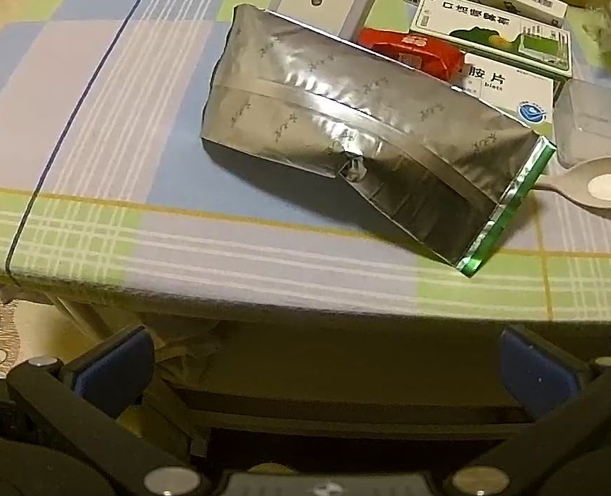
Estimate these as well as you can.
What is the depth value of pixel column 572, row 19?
16 inches

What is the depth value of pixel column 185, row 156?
13 inches

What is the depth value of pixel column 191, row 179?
12 inches

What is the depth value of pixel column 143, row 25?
15 inches

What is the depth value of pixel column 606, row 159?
12 inches

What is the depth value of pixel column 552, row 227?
12 inches

